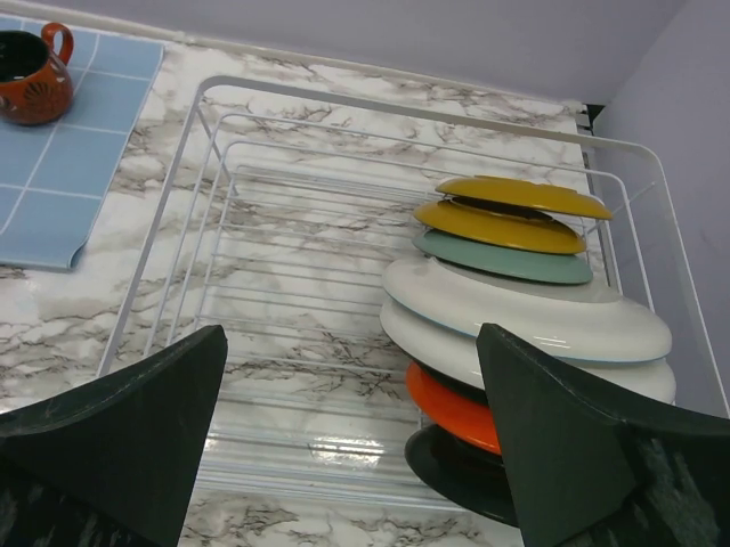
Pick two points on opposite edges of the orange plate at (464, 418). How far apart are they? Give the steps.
Physical size ≈ 2.3 cm
Opposite edges: (444, 427), (462, 397)
Size in pixels = √((462 - 444)² + (427 - 397)²) = 35 px
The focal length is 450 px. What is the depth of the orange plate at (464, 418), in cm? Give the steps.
Depth = focal length · physical size / size in pixels = 450 · 2.3 / 35 = 29.6 cm
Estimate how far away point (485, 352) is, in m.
0.14
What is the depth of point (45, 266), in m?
0.39
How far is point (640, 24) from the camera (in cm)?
49.7
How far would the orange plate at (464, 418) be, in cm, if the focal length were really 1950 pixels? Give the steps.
Depth = focal length · physical size / size in pixels = 1950 · 2.3 / 35 = 128.1 cm
